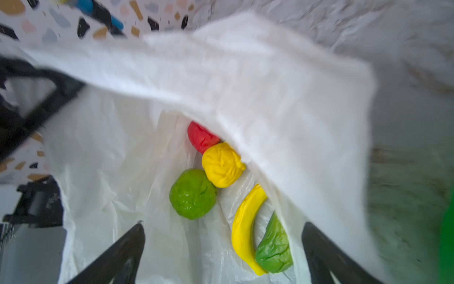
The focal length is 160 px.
Lining my fingers up with the banana takes a sideways move of 37 mm right.
The side-to-side move that centers the gripper on the green round fruit at column 193, row 194 is 44 mm left.
In the gripper's forward direction, the gap from the tips to the green round fruit at column 193, row 194 measures 120 mm.
Moving straight along its axis, the tool tip reaches the level of the banana after 98 mm.
The forward offset of the yellow round fruit at column 224, row 168 from the gripper's fingertips along the tool axis is 134 mm.
Centering the tool tip on the yellow round fruit at column 224, row 168 calls for a sideways translation of 4 mm right.
